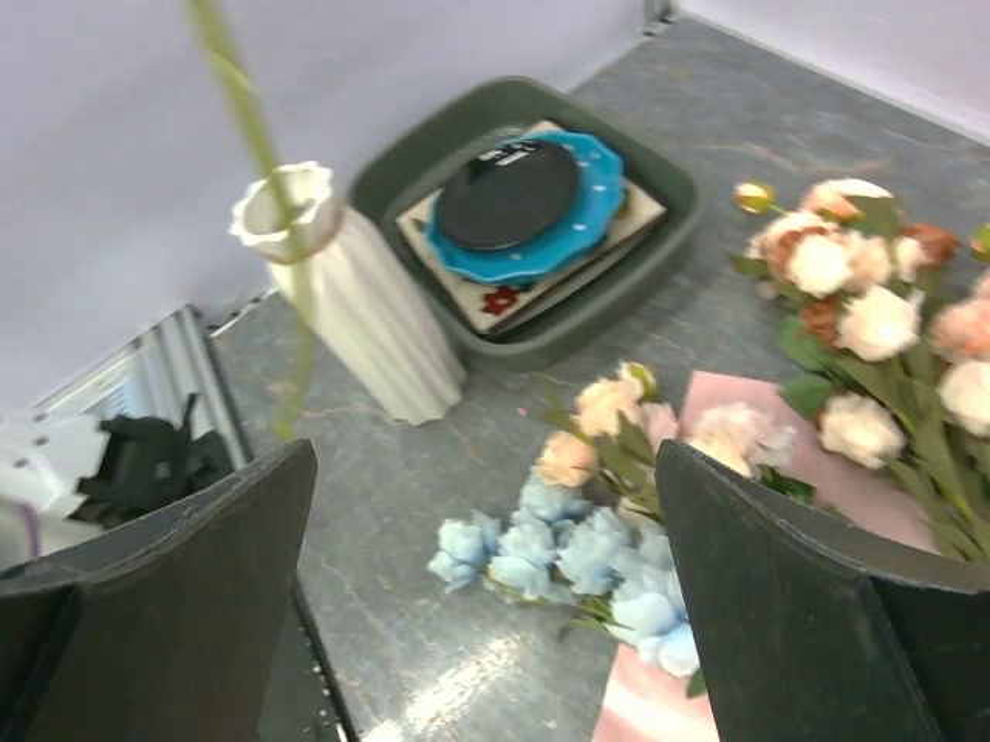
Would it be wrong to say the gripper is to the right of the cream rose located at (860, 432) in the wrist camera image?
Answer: Yes
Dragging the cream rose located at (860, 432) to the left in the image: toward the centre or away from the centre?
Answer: Toward the centre
